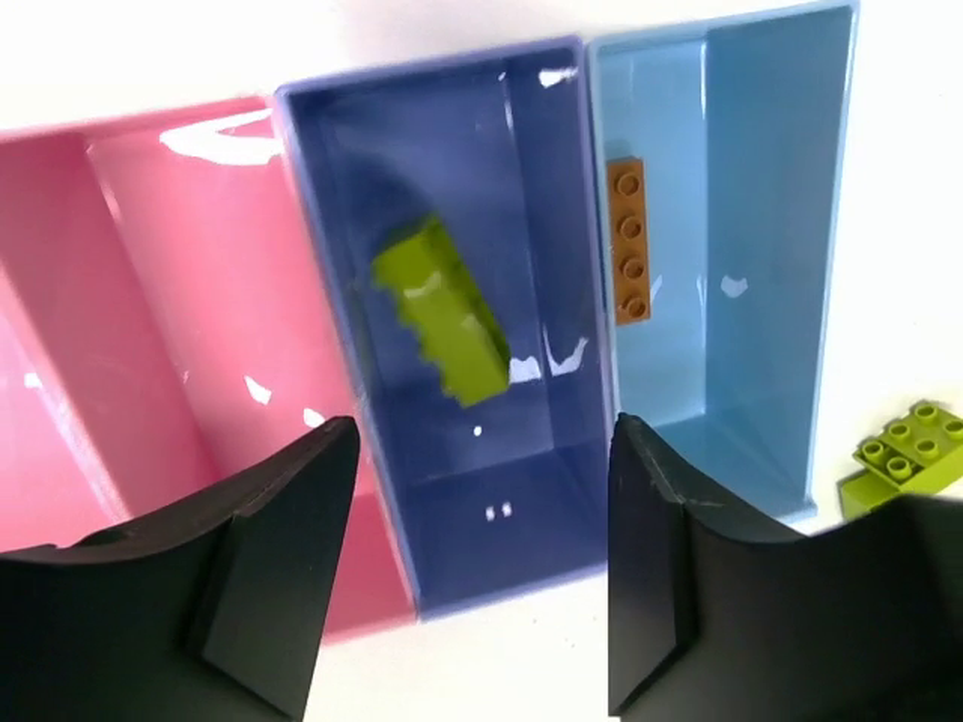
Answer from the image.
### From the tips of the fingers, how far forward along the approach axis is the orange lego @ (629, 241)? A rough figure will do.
To be level with the orange lego @ (629, 241), the gripper must still advance 9cm.

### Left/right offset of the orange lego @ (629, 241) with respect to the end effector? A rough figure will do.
Compared with the fingertips, the orange lego @ (629, 241) sits off to the side by 6cm right.

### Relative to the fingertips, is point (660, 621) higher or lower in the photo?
In the photo, point (660, 621) appears lower than the fingertips.

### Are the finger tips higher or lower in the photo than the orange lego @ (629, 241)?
In the photo, the finger tips appear lower than the orange lego @ (629, 241).

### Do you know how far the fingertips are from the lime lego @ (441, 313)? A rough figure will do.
From the fingertips, the distance to the lime lego @ (441, 313) comes to 6cm.

